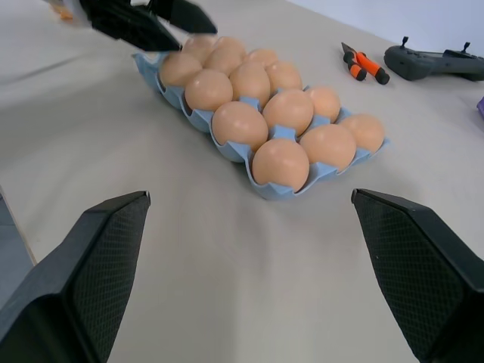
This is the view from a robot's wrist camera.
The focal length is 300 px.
Quick check: width of the tan egg seen at (280, 162)?
That'd be about 3.9 cm.
What distance separates the tan egg seen at (280, 162) from the camera?
It's 20.3 cm away.
The light blue egg carton — depth?
Approximately 21.8 cm.
